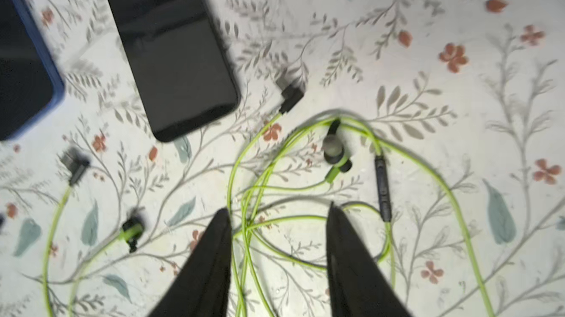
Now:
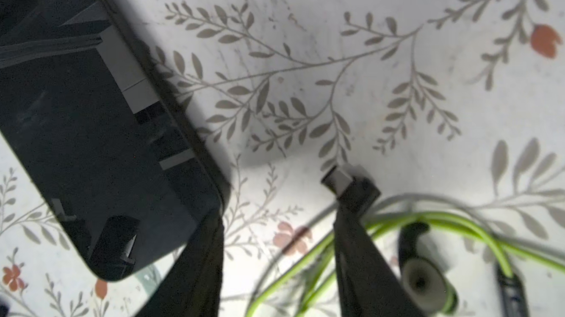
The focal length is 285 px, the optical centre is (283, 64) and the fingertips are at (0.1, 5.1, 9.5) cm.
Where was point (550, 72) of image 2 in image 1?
[406, 53]
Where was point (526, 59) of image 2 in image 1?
[395, 46]
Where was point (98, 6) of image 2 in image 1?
out of view
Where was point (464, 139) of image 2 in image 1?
[364, 83]
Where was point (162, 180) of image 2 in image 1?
[206, 86]
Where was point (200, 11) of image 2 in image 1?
[243, 3]
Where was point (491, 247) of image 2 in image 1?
[373, 141]
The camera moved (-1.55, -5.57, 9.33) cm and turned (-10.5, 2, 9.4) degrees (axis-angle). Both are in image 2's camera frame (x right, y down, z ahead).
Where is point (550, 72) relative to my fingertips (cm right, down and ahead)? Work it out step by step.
In image 1: (406, 53)
Lens distortion: small
Corrected for the turn = (406, 53) rotated by (10.5, -2, -9.4) degrees = (390, -19)
Parallax in x = 390 − 550 = -160 px
Pixels from centre = 390 − 283 = 107 px
Depth = (focal length × move right − pixels from centre × move ahead) ÷ parallax = (285 × (-1.55) − 107 × 9.33) ÷ (-160) = (-441.75 − 998.31) ÷ (-160) = -1440.06 ÷ (-160) = 9.0 cm
Right of the camera = (x − centre x) × depth ÷ focal length = (550 − 283) × 9.0 ÷ 285 = 8.4 cm
Down from the camera = (y − centre y) × depth ÷ focal length = (72 − 64) × 9.0 ÷ 285 = 0.3 cm
Offset = (right, down, depth) − fingertips = (8.4, 0.3, 9.0) − (0.1, 5.1, 9.5) = (8.3, -4.8, -0.5) cm
Would the fingertips close on that exact spot? no
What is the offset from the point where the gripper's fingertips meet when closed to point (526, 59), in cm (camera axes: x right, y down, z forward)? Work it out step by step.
In image 1: (395, 46)
Lens distortion: small
Corrected for the turn = (395, 46) rotated by (10.5, -2, -9.4) degrees = (378, -25)
Parallax in x = 378 − 526 = -148 px
Pixels from centre = 378 − 283 = 95 px
Depth = (focal length × move right − pixels from centre × move ahead) ÷ parallax = (285 × (-1.55) − 95 × 9.33) ÷ (-148) = (-441.75 − 886.35) ÷ (-148) = -1328.1 ÷ (-148) = 9.0 cm
Right of the camera = (x − centre x) × depth ÷ focal length = (526 − 283) × 9.0 ÷ 285 = 7.7 cm
Down from the camera = (y − centre y) × depth ÷ focal length = (59 − 64) × 9.0 ÷ 285 = -0.2 cm
Offset = (right, down, depth) − fingertips = (7.7, -0.2, 9.0) − (0.1, 5.1, 9.5) = (7.6, -5.3, -0.5) cm
Would the fingertips close on that exact spot? no
